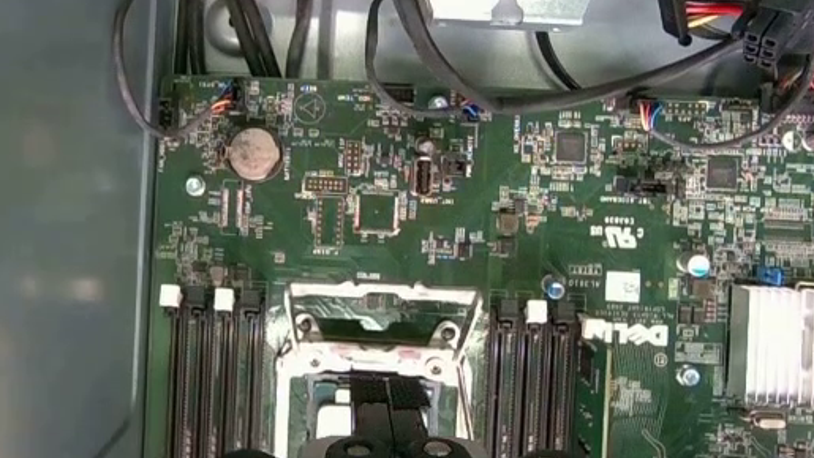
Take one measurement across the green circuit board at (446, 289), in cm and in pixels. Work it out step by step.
Actual size ≈ 22.4 cm
Opposite edges: (152, 279), (727, 300)
Size in pixels = √((727 − 152)² + (300 − 279)²) = 575 px
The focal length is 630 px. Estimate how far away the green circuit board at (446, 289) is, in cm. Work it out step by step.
Depth = focal length × actual size ÷ size in pixels = 630 × 22.4 ÷ 575 = 24.5 cm
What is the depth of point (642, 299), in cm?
24.0
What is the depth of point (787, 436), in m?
0.24
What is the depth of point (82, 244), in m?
0.20
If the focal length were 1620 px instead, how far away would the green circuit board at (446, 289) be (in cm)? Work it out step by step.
Depth = focal length × actual size ÷ size in pixels = 1620 × 22.4 ÷ 575 = 63.1 cm
